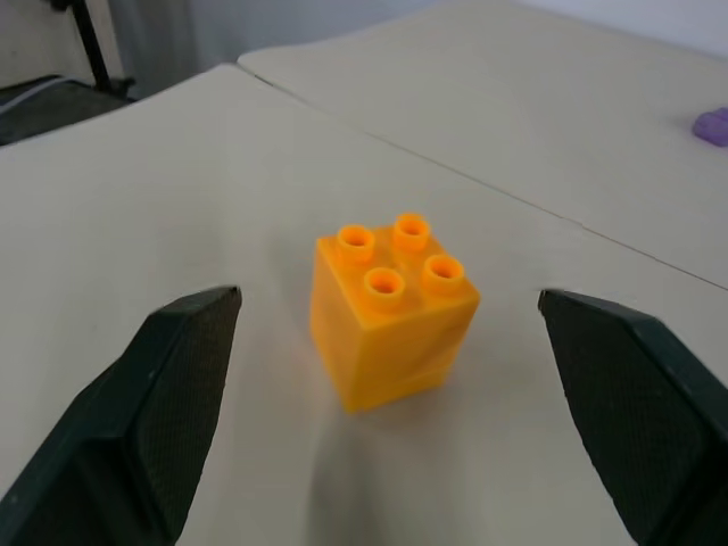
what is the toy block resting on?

a pale tabletop

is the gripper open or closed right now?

the gripper is open, with its two fingers spread apart.

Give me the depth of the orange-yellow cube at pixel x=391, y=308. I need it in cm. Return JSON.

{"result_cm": 10.5}

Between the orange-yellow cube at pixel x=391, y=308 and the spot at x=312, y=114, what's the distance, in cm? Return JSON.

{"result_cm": 17.5}

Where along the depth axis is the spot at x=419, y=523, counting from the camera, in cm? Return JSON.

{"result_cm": 10.4}

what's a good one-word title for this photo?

block

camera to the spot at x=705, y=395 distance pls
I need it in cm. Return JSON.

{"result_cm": 6.0}

